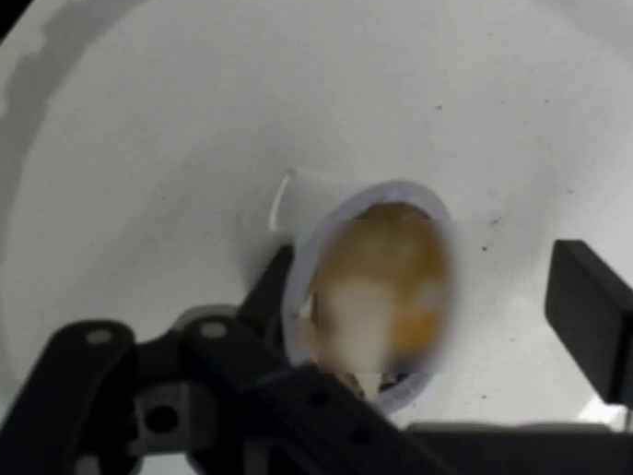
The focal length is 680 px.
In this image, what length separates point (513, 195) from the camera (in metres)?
0.185

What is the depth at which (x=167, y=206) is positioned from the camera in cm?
18.6

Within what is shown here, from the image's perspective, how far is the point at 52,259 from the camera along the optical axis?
0.188 m

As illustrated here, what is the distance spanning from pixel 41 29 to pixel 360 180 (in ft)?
0.321

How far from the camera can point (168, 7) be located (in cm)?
18.2

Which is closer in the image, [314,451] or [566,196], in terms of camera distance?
[314,451]

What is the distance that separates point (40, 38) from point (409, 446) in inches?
6.12

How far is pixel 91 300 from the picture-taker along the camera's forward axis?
0.189m

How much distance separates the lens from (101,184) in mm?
186

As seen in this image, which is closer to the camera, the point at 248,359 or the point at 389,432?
the point at 389,432

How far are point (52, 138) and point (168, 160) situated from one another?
3.3cm

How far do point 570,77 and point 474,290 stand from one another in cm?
6.3

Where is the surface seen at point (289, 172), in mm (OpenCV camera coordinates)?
(-7, -18, 185)

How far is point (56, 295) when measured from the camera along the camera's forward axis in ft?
0.619

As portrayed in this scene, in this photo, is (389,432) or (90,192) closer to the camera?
(389,432)

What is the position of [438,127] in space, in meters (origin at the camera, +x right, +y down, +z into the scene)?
(0.033, -0.030, 0.184)

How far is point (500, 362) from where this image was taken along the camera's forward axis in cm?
18.9
